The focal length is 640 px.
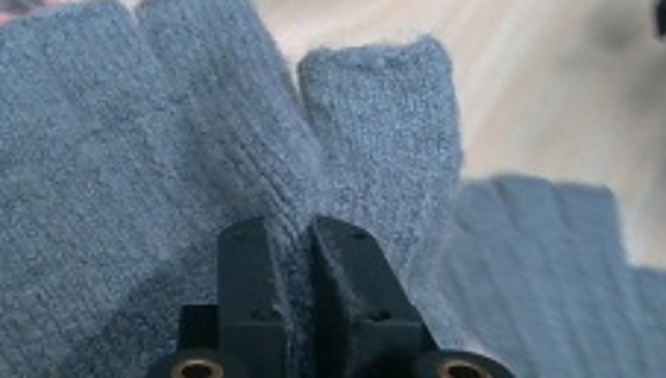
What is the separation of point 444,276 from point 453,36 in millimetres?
128

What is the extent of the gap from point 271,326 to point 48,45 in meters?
0.08

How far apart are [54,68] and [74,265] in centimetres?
3.8

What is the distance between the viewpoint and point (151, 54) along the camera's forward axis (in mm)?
128

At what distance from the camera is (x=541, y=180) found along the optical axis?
0.26m

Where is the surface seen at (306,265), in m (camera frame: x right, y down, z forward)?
(-0.005, 0.014, 0.112)

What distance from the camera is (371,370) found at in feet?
0.26

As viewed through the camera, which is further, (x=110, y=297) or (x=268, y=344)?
(x=110, y=297)

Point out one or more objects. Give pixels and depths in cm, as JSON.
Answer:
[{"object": "grey fingerless glove", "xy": [98, 189], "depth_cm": 11.3}]

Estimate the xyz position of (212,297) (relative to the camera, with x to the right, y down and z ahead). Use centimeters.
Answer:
(-2.3, 2.1, 11.7)

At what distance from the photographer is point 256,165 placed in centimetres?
11.7

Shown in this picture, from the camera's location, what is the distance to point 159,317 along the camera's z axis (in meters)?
0.11

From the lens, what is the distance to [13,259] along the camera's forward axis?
0.10m

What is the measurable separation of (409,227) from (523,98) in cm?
18.2

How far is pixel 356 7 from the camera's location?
29.6 centimetres

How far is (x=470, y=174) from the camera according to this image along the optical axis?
26.5 cm

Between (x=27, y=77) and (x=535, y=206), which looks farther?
(x=535, y=206)

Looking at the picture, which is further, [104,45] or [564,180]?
[564,180]
